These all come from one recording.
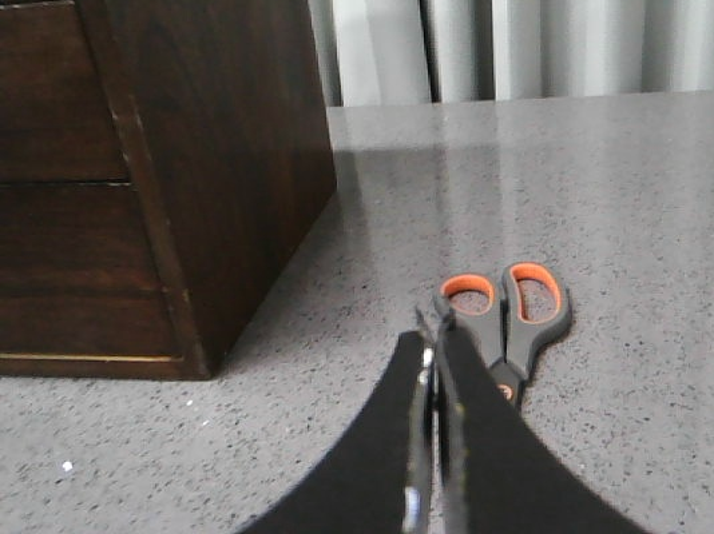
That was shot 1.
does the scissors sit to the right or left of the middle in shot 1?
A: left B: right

B

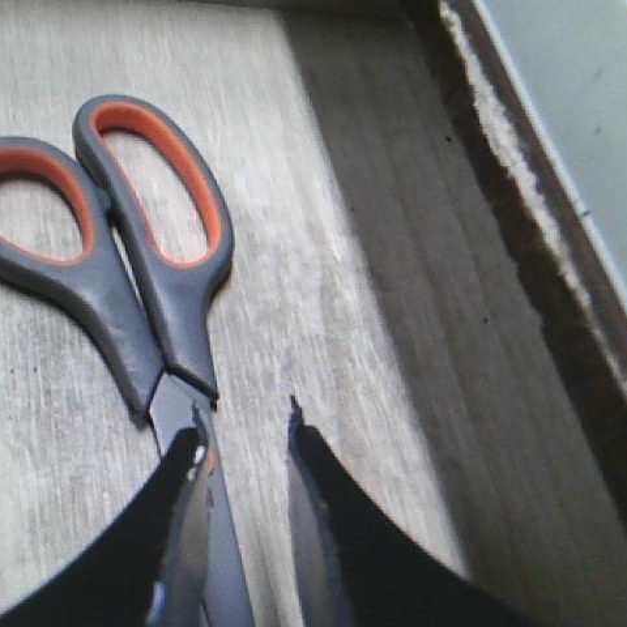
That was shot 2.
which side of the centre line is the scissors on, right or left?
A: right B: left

B

